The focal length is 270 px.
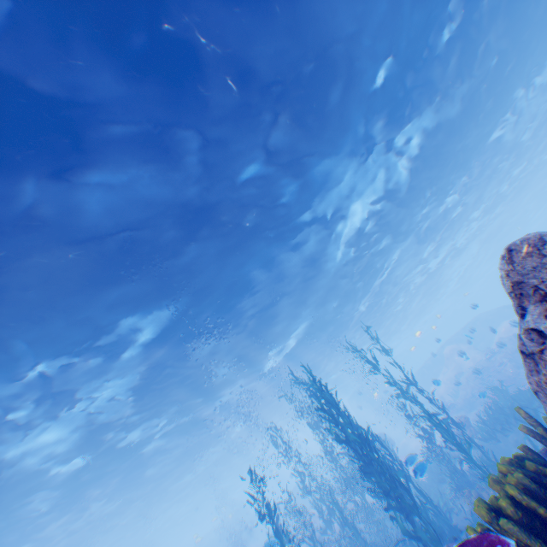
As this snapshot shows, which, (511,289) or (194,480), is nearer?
(511,289)

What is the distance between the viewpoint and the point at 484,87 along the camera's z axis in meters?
15.2

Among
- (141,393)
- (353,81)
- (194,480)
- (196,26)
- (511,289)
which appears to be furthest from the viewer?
(194,480)

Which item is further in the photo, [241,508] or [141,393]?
[241,508]

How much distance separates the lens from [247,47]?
7484mm

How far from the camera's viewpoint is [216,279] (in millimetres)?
12633

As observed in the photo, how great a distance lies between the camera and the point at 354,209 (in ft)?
51.0

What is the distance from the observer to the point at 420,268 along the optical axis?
30.6m

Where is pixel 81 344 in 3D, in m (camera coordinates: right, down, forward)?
(-7.43, 2.73, 10.59)

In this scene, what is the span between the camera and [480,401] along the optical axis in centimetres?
2191

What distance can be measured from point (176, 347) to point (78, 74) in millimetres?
11592

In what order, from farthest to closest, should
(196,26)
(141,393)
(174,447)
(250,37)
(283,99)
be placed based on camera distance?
(174,447) → (141,393) → (283,99) → (250,37) → (196,26)

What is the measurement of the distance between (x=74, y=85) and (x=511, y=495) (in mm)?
10223

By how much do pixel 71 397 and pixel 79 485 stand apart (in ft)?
34.3

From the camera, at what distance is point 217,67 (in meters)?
7.38

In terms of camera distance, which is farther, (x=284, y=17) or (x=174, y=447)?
(x=174, y=447)

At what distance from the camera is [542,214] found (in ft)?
188

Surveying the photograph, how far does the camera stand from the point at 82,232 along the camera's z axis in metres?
8.05

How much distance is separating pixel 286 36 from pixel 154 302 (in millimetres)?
10235

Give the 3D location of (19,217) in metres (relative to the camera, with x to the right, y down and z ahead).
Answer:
(-6.48, -1.43, 6.97)

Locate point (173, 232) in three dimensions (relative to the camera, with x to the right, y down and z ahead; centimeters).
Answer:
(-357, -148, 980)

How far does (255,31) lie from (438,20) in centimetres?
825

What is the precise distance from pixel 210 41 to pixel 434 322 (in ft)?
249
